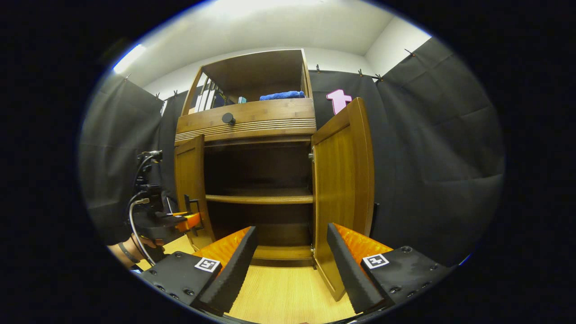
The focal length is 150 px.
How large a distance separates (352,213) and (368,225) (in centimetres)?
4.4

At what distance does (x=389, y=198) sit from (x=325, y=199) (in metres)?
0.817

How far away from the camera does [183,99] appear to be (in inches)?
34.04

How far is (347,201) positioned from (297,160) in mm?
627

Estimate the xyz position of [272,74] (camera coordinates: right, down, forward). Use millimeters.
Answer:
(-104, -627, 710)

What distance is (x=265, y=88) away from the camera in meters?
0.858

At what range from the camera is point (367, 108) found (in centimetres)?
90.3

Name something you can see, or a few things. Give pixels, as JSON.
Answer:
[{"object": "light wood floor", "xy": [283, 297]}]

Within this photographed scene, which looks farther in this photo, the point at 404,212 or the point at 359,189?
the point at 404,212

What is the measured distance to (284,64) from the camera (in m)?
0.622

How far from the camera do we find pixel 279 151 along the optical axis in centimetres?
83.6

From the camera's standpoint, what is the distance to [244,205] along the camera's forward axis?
2.843 feet

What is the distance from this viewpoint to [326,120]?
90.3cm

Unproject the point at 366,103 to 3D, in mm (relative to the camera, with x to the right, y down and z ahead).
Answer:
(605, -549, 908)

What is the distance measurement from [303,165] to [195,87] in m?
0.826

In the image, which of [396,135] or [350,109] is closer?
[350,109]

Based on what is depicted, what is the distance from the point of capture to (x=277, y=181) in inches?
32.74

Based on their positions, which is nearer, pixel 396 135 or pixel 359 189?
pixel 359 189
